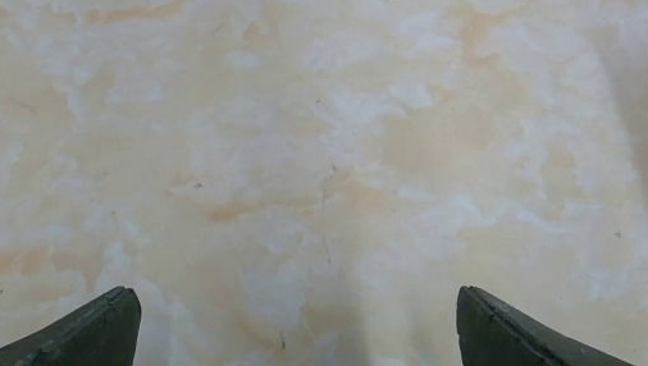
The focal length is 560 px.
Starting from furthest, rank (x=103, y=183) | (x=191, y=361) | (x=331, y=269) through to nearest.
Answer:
(x=103, y=183) → (x=331, y=269) → (x=191, y=361)

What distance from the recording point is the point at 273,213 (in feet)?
0.736

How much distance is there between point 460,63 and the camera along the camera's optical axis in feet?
0.888

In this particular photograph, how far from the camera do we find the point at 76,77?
265 mm

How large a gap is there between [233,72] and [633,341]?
0.200 metres

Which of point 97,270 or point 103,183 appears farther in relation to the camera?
point 103,183

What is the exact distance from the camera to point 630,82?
0.867 ft

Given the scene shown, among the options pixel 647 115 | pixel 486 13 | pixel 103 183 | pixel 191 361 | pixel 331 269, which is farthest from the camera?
pixel 486 13

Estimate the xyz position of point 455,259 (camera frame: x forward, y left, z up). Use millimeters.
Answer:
(214, -50, -30)

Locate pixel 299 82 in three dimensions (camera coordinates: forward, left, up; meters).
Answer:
(0.263, 0.012, 0.046)

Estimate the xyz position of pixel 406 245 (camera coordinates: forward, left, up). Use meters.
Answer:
(0.217, -0.032, -0.025)

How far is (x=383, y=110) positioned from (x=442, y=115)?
26 millimetres

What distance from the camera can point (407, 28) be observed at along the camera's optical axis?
28.3cm

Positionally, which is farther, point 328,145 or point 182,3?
point 182,3

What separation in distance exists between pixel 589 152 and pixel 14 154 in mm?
250

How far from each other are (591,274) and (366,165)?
0.316 ft

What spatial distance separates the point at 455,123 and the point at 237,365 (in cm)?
14.0

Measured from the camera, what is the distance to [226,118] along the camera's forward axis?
0.251 metres

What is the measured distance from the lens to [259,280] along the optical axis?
0.208 metres

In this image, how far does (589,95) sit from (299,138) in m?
0.134

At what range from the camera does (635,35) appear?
0.281 meters

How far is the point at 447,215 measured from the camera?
8.86 inches
